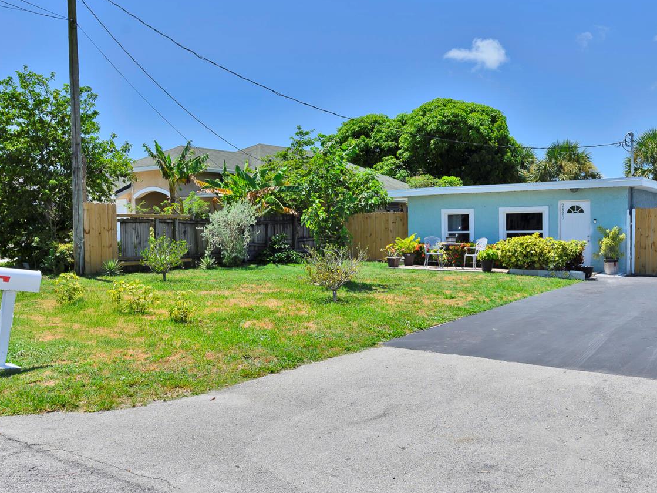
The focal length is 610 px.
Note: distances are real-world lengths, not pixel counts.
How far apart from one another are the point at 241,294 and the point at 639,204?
41.9ft

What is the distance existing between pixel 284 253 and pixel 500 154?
22.5m

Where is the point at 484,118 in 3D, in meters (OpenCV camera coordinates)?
(9.93, -8.13, 38.22)

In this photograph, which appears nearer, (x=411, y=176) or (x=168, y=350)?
(x=168, y=350)

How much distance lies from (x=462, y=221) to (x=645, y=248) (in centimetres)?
599

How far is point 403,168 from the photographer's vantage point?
3858 cm

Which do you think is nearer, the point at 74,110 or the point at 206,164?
the point at 74,110

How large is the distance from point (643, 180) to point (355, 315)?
461 inches

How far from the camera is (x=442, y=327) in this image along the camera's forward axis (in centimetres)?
906

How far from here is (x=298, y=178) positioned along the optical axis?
13.4 m

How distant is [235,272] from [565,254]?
9.09 metres

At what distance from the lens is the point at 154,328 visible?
8633 mm

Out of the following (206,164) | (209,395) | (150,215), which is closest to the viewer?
(209,395)

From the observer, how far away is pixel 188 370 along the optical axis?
6.54m

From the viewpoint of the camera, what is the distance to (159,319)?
9.40 m

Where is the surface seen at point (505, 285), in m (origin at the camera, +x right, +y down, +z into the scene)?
(4.12, 0.89, 13.82)

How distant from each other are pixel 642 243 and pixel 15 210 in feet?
56.6

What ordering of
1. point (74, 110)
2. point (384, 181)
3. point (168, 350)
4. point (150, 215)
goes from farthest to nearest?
point (384, 181) → point (150, 215) → point (74, 110) → point (168, 350)

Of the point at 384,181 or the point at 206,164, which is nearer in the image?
the point at 384,181

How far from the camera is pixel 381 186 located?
1303cm

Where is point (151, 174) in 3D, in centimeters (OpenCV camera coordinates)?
(-988, -410, 3675)

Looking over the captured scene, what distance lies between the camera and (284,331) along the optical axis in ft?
27.4

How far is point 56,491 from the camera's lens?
146 inches
